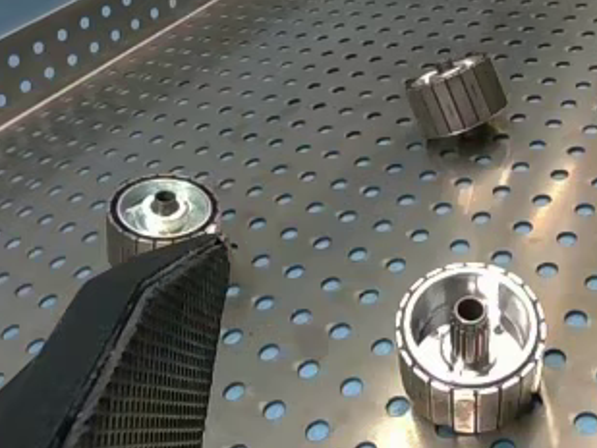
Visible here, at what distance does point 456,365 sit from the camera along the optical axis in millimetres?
195

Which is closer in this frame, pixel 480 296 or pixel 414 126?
pixel 480 296

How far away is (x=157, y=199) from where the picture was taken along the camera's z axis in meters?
0.277

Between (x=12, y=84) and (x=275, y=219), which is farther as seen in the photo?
(x=12, y=84)

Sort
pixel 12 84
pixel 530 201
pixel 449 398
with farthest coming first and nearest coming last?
pixel 12 84 > pixel 530 201 > pixel 449 398

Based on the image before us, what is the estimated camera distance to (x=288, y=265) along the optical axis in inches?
10.47

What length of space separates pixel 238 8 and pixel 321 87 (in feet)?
0.452

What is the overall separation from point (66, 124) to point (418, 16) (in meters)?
0.188

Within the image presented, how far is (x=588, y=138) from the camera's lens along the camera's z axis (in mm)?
281

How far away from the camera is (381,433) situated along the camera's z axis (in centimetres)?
20.4

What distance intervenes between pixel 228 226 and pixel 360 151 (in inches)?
2.43

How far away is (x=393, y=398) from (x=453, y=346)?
26 mm

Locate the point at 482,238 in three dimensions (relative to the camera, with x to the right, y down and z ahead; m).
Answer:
(0.061, 0.005, 0.251)

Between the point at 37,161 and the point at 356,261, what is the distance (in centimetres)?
18.2

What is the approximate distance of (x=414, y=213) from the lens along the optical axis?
272 mm

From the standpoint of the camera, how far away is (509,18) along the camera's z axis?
37.7 centimetres

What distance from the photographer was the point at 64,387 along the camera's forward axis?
71mm

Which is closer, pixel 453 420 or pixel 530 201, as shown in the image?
pixel 453 420

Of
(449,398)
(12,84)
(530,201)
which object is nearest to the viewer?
(449,398)

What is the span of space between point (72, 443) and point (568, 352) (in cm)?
16.7

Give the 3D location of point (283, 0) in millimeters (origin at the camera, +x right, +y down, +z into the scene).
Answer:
(-10, -136, 461)

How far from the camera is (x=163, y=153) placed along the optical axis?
1.137ft

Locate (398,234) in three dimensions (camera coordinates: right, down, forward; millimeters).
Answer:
(35, 4, 264)
